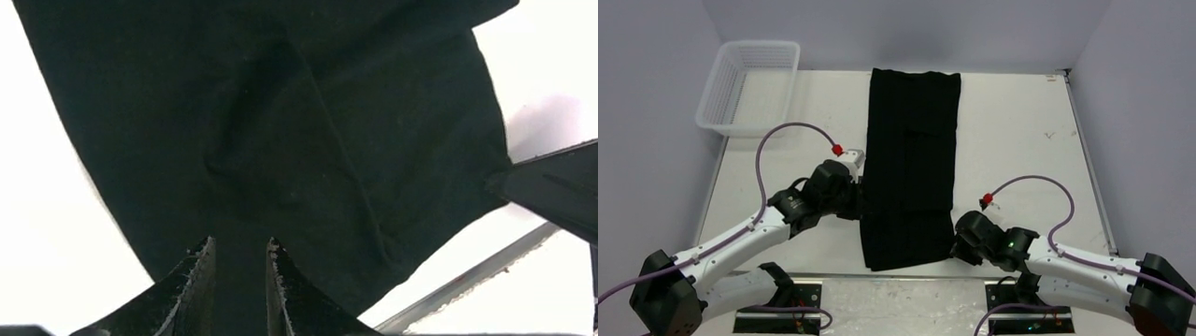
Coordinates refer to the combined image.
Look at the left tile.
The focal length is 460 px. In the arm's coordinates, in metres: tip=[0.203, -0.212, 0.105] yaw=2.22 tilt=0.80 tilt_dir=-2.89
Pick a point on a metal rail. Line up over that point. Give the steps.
Metal rail: pixel (464, 285)
Spot straight below the gripper: (174, 222)
Offset right in the image ~ 0.213 m
Offset up in the image ~ -0.061 m
Image right, in the arm's axes = (cos(yaw), sin(yaw)) = (cos(2.22), sin(2.22)) = (-0.605, 0.797)
Image up, in the arm's axes = (-sin(yaw), cos(yaw)) = (-0.797, -0.605)
Move = offset right * image right + offset up * image up = 0.213 * (-0.605, 0.797) + (-0.061) * (-0.797, -0.605) = (-0.080, 0.207) m
Goal = tip + move = (0.203, -0.212) + (-0.080, 0.207) = (0.123, -0.005) m
Length of the move = sqrt((-0.080)**2 + 0.207**2) = 0.222 m
Lined up already (within 0.02 m)? 0.222 >= 0.02, so no
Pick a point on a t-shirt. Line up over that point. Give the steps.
T-shirt: pixel (289, 87)
Spot straight below the gripper: (174, 222)
Offset right in the image ~ 0.062 m
Offset up in the image ~ 0.071 m
Image right, in the arm's axes = (cos(yaw), sin(yaw)) = (cos(2.22), sin(2.22)) = (-0.605, 0.797)
Image up, in the arm's axes = (-sin(yaw), cos(yaw)) = (-0.797, -0.605)
Move = offset right * image right + offset up * image up = 0.062 * (-0.605, 0.797) + 0.071 * (-0.797, -0.605) = (-0.094, 0.006) m
Goal = tip + move = (0.203, -0.212) + (-0.094, 0.006) = (0.109, -0.206) m
Length of the move = sqrt((-0.094)**2 + 0.006**2) = 0.094 m
Lined up already (within 0.02 m)? 0.094 >= 0.02, so no
